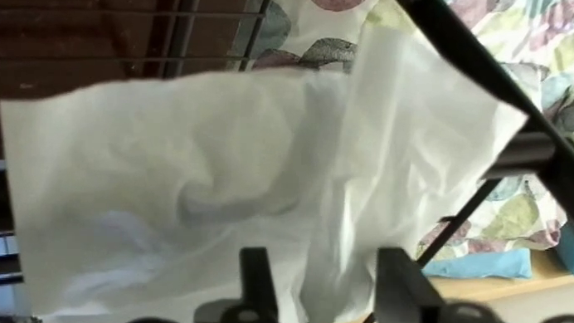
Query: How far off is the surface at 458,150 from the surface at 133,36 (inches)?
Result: 15.4 in.
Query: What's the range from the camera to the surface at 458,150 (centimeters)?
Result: 15.7 cm.
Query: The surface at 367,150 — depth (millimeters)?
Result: 146 mm.
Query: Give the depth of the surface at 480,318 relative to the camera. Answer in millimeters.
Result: 128 mm.
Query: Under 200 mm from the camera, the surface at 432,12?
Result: No.
